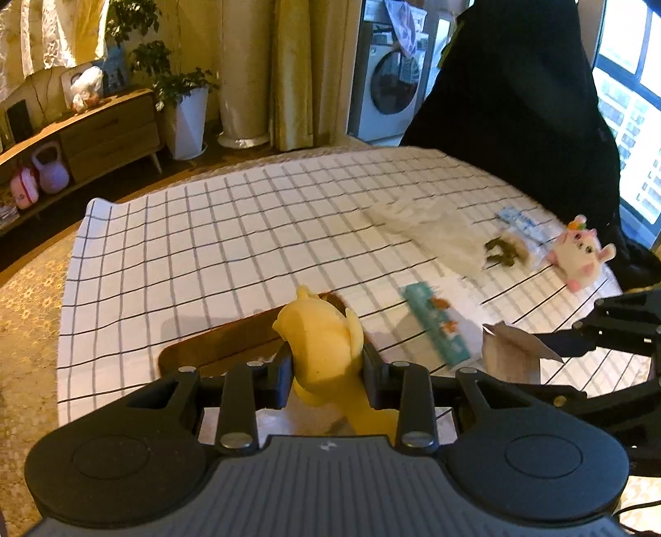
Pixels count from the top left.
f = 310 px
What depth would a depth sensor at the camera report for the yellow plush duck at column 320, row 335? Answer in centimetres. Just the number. 13.9
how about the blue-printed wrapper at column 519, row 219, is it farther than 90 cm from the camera no
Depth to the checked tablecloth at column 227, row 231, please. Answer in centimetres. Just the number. 43.6
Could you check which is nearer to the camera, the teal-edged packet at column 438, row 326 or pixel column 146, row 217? teal-edged packet at column 438, row 326
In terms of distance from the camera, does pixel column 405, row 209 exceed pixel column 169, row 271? yes
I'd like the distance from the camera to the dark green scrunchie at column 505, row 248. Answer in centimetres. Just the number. 45.2
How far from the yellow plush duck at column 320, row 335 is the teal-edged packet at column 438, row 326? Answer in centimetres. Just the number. 22.5
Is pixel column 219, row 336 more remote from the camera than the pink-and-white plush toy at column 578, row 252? no
